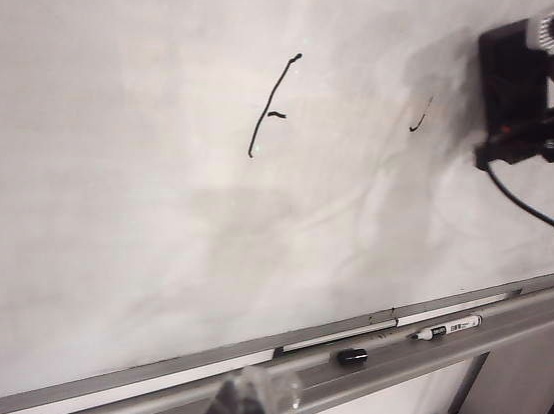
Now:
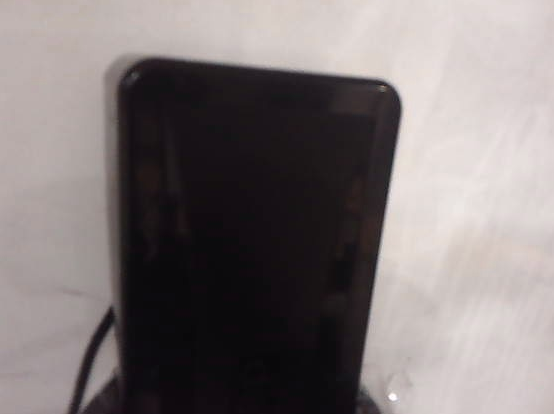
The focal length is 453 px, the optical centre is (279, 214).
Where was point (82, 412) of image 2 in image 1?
on the gripper
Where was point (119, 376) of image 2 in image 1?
on the gripper
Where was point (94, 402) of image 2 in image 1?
on the gripper
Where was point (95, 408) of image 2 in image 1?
on the gripper
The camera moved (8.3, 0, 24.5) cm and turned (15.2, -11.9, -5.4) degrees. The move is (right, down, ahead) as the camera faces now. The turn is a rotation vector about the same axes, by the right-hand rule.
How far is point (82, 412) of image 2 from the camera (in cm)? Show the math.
Same point in image 1: it moves with the camera, so can't triangulate
Estimated depth ≈ 8.2 cm
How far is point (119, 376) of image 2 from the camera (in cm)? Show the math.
Same point in image 1: it moves with the camera, so can't triangulate
Estimated depth ≈ 8.9 cm
